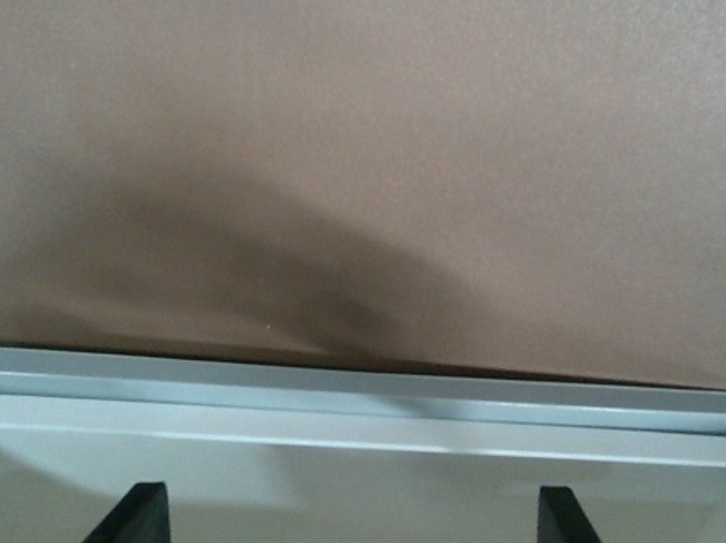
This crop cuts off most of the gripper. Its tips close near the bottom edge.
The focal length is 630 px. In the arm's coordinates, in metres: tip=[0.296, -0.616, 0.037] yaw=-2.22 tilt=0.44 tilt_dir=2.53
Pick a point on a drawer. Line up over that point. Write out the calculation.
Drawer: at (358, 412)
Where the gripper would land: (355, 463)
Error right in the picture ≈ 0.002 m
Error up in the picture ≈ 0.011 m
Picture right, in the arm's axes = (cos(yaw), sin(yaw)) = (cos(-2.22), sin(-2.22)) = (-0.605, -0.797)
Picture up, in the arm's axes = (-sin(yaw), cos(yaw)) = (0.797, -0.605)
Move = error right × picture right + error up × picture up = 0.002 × (-0.605, -0.797) + 0.011 × (0.797, -0.605) = (0.008, -0.008) m
Target = tip + move = (0.296, -0.616) + (0.008, -0.008) = (0.304, -0.624) m
Distance to move = √(0.008² + (-0.008)²) = 0.011 m
Already lined up (within 0.02 m)? 0.011 < 0.02, so yes
